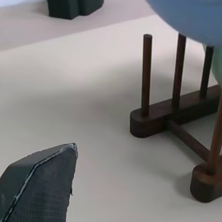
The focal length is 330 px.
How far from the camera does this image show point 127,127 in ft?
1.038

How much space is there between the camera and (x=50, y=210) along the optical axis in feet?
0.268

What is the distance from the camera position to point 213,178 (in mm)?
235

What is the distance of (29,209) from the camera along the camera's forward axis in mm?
71

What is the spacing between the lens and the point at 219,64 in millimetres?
305

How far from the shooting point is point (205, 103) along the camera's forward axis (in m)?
0.327

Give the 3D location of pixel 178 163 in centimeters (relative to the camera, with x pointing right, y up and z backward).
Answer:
(5.8, -4.5, -27.4)

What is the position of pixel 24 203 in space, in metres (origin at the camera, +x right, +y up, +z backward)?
(-0.017, -0.019, -0.069)

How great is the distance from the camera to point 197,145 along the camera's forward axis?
0.279 metres

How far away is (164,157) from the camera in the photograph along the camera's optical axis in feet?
0.917

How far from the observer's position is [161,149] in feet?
0.945

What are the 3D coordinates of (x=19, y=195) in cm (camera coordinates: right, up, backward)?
(-1.8, -1.7, -6.8)
